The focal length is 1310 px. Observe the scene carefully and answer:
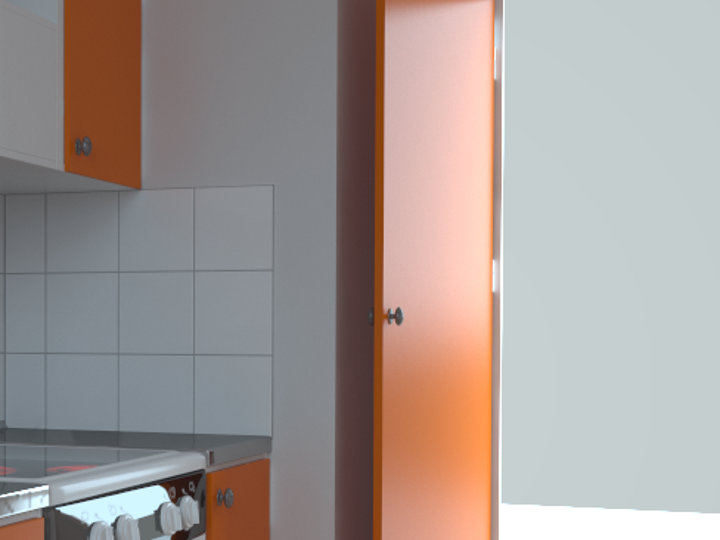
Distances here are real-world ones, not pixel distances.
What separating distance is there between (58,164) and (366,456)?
3.28 ft

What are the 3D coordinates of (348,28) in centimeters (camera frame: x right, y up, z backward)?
(-3, 53, -294)

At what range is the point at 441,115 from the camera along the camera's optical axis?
10.4ft

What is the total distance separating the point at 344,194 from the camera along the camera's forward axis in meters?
2.89

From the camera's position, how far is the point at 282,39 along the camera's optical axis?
2884mm

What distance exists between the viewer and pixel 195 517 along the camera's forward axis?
234 cm

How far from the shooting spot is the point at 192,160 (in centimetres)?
293

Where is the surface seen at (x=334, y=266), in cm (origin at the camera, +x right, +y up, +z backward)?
(-6, 1, -283)

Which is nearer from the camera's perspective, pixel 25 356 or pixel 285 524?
pixel 285 524

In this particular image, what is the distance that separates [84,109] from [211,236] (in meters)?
0.41

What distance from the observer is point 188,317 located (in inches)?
115

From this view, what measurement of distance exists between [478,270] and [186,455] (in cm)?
127

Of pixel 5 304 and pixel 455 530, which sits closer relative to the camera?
pixel 5 304

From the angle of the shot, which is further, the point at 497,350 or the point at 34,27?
the point at 497,350

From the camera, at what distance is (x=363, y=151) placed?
3.04m

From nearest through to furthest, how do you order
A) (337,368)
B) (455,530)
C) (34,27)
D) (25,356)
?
1. (34,27)
2. (337,368)
3. (25,356)
4. (455,530)

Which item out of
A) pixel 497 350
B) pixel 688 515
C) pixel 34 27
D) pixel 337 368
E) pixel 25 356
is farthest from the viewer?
pixel 688 515

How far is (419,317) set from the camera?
3007 mm

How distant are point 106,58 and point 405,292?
32.3 inches

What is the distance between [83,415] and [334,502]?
24.7 inches

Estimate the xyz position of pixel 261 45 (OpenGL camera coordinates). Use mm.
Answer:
(-217, 491, -2896)

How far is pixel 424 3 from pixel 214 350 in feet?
3.05

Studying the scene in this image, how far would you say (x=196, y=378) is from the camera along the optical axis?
9.50ft
